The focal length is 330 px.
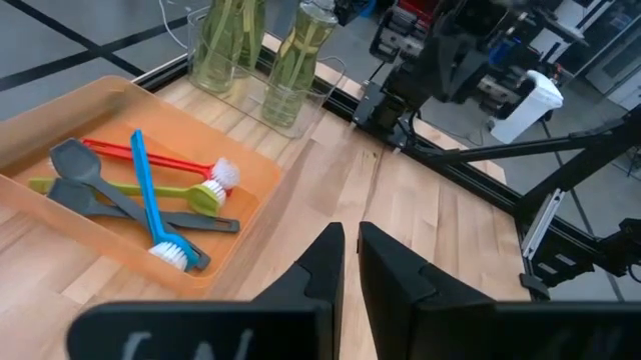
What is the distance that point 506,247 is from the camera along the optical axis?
63.0 centimetres

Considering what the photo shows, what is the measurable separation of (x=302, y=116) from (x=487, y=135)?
3.188m

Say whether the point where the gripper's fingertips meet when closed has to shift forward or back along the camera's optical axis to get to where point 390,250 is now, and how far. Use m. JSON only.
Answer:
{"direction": "back", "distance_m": 0.028}

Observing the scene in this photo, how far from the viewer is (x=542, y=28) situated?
3.299 metres

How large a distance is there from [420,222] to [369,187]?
0.356 feet

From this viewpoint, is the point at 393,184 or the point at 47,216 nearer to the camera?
the point at 47,216

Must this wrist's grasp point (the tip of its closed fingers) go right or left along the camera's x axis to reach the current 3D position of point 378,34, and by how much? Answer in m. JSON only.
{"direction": "right", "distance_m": 0.053}

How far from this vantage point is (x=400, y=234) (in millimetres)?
531

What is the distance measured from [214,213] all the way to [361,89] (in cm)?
53.9

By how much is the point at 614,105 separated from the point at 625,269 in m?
5.791

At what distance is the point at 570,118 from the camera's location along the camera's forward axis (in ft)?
13.313

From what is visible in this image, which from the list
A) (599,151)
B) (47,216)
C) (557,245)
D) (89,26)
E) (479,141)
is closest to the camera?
(47,216)

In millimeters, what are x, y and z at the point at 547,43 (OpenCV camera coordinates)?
(2356, -1469, 3369)

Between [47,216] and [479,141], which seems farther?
[479,141]

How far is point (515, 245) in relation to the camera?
0.645m

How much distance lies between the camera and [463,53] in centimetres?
34.9

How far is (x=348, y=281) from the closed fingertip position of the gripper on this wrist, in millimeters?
343

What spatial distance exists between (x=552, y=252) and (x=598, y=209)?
3165mm

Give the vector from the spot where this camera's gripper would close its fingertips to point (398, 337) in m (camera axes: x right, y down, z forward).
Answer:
(0.006, 0.014, -0.041)

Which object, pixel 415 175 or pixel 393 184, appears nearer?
pixel 393 184

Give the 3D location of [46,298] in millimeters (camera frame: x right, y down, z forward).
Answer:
(-250, 104, 290)

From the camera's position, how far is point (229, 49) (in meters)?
0.535

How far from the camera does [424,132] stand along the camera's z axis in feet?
2.607

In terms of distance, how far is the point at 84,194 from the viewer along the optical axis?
0.335m

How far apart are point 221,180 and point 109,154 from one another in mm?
141

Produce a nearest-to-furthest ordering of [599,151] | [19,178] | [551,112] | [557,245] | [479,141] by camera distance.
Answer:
[19,178] < [599,151] < [557,245] < [479,141] < [551,112]

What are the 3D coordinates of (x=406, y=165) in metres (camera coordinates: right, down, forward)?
(0.172, -0.036, 0.673)
